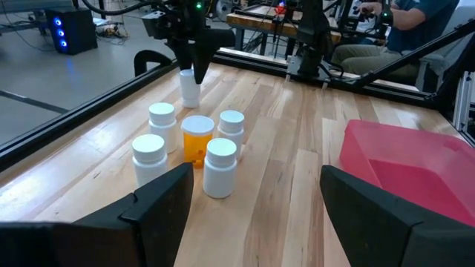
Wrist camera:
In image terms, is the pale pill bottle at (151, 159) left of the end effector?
Yes.

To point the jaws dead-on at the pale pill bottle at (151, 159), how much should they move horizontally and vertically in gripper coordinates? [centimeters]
Left: 11 cm, then down: 6 cm.

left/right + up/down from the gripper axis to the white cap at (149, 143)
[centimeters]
Left: 11 cm, then down: 5 cm.

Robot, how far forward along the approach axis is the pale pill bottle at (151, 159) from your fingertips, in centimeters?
Roughly 15 cm.

